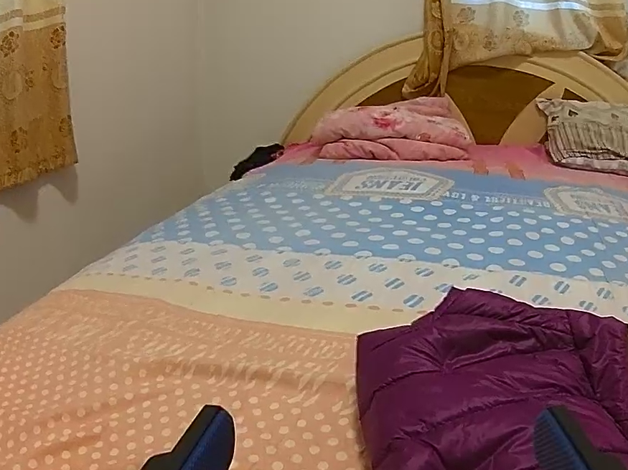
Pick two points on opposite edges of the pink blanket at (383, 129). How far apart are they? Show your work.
Physical span ≈ 55.0 cm
Edge pixels: (313, 132), (467, 127)
Span in pixels = √((467 - 313)² + (132 - 127)²) = 154 px
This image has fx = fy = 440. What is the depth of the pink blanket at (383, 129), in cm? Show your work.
Distance from the camera = focal length · physical span / span in pixels = 440 · 55.0 / 154 = 157.1 cm
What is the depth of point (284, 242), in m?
0.793
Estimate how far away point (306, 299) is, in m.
0.613
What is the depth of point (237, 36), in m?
1.867
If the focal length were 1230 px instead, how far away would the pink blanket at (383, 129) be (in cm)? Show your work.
Distance from the camera = focal length · physical span / span in pixels = 1230 · 55.0 / 154 = 439.3 cm
